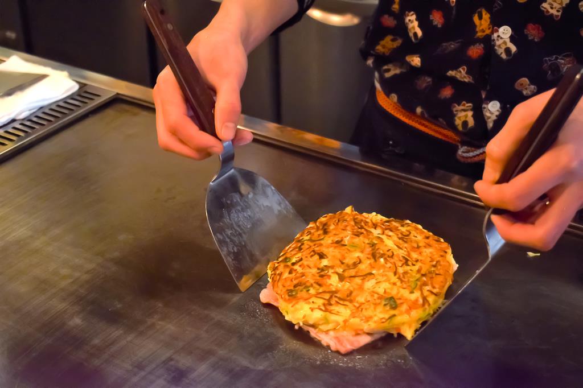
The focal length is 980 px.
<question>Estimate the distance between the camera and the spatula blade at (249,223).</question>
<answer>92.1cm, roughly.</answer>
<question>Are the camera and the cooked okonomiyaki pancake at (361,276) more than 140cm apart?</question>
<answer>No</answer>
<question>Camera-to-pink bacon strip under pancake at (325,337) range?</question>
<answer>It's 84.0cm away.</answer>
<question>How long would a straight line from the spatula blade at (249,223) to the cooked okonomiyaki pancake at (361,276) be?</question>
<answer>Straight line: 12.2cm.</answer>
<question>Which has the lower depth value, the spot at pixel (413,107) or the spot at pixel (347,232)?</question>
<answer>The spot at pixel (347,232), I think.</answer>
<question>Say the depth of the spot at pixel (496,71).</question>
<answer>Close to 97.1cm.</answer>
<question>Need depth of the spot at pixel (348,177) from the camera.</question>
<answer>Its depth is about 102.2cm.</answer>
